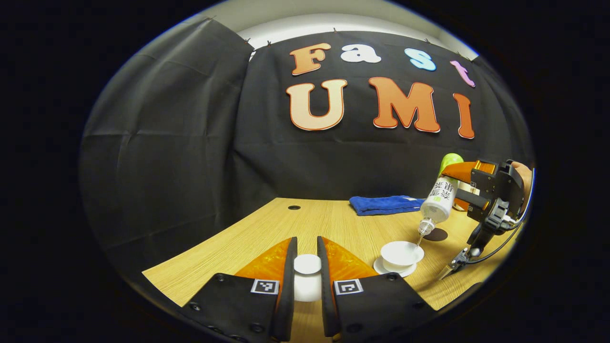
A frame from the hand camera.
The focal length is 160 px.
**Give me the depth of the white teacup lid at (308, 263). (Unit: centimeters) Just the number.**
10.0

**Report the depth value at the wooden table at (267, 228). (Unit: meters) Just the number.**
0.445

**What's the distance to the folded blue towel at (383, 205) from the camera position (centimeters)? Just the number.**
56.6

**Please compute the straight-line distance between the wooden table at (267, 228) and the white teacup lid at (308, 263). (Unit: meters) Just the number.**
0.385

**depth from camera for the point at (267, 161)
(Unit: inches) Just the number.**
32.3

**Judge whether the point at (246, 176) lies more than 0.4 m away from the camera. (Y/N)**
Y.

